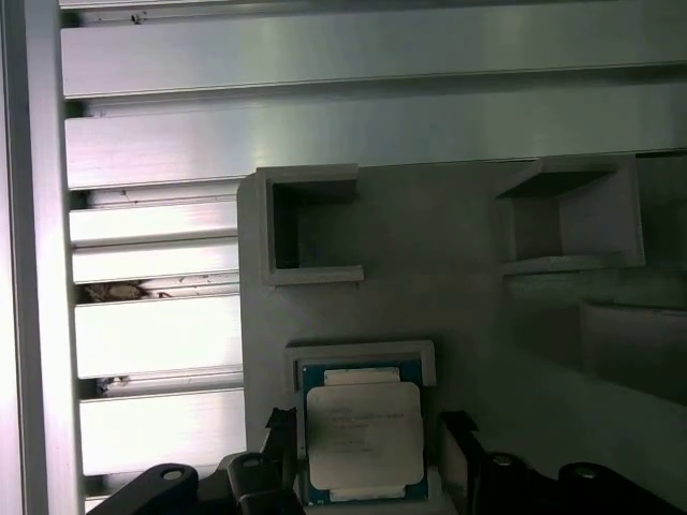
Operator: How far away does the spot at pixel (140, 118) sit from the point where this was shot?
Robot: Its depth is about 18.1 centimeters.
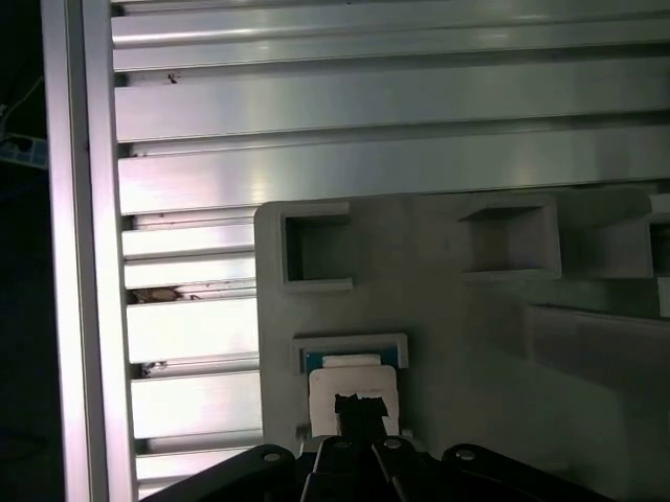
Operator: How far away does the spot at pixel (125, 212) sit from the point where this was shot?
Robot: Its depth is about 22.3 centimeters.
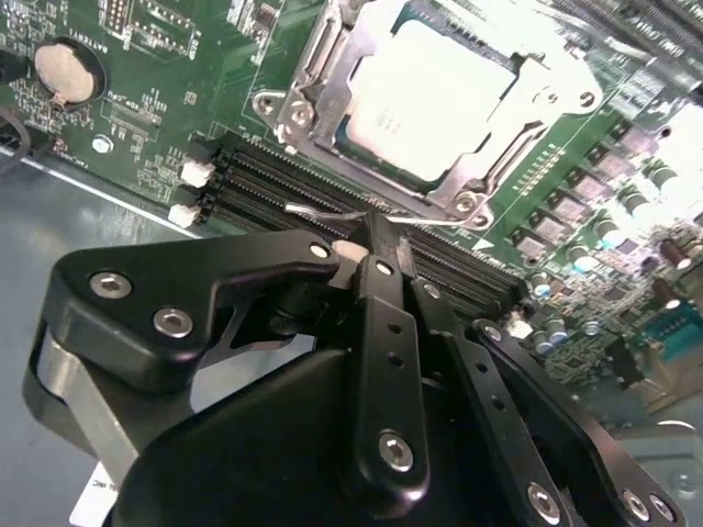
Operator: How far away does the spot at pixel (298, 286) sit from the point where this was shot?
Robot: Its depth is about 10.4 centimeters.
